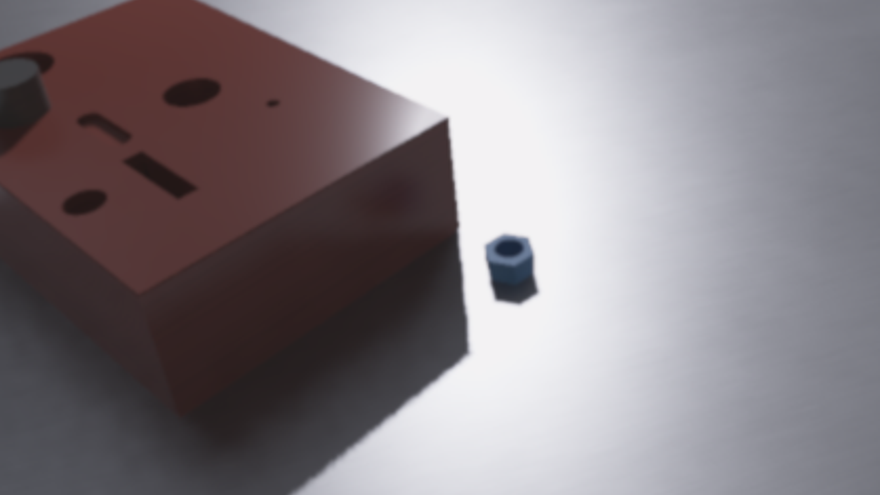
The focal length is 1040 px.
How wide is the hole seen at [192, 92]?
Around 2 cm.
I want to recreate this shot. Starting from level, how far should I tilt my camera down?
Around 38 degrees.
